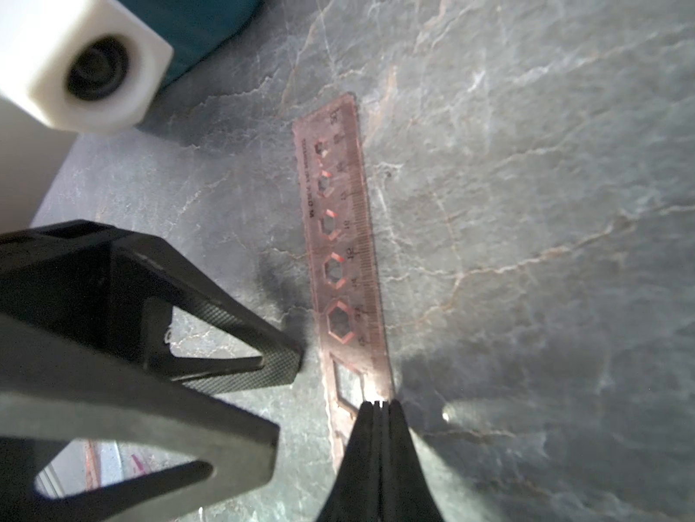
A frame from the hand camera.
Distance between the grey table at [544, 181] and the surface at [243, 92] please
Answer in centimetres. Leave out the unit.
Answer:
14.0
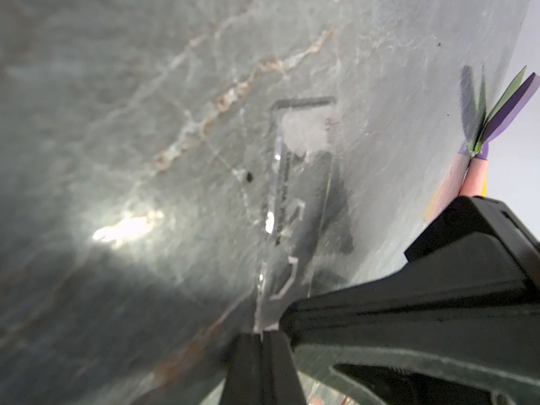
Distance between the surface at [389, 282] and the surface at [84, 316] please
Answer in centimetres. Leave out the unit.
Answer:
7.6
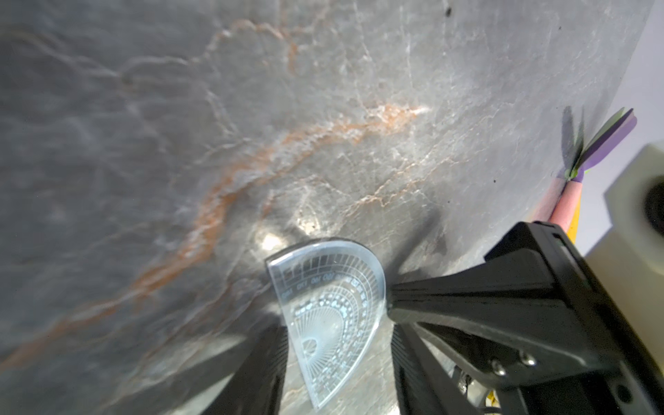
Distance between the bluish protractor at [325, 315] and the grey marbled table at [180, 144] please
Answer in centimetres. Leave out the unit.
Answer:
9.0
